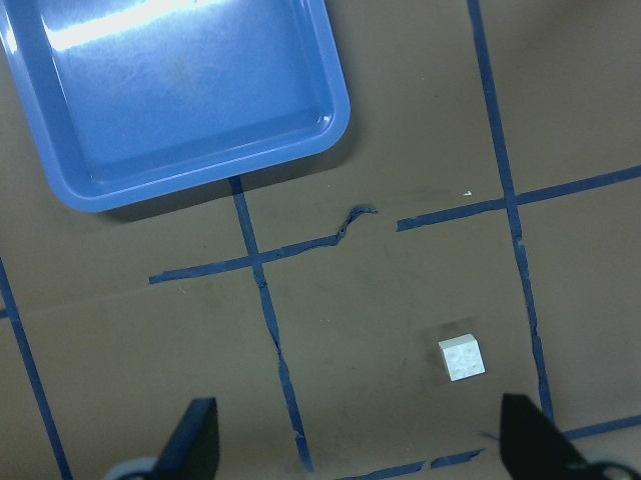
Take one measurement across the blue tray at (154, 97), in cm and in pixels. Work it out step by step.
Real size ≈ 27.1 cm
Edges: (24, 105), (349, 105)
Size in the image = 349 - 24 = 325 px
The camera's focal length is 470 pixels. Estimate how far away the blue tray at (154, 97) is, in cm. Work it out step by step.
Distance = focal length × real size / size in the image = 470 × 27.1 / 325 = 39.2 cm
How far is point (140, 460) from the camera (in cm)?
46.1
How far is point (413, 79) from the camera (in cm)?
40.9
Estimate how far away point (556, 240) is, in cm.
42.5
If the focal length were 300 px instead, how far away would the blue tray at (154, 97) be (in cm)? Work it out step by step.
Distance = focal length × real size / size in the image = 300 × 27.1 / 325 = 25.0 cm
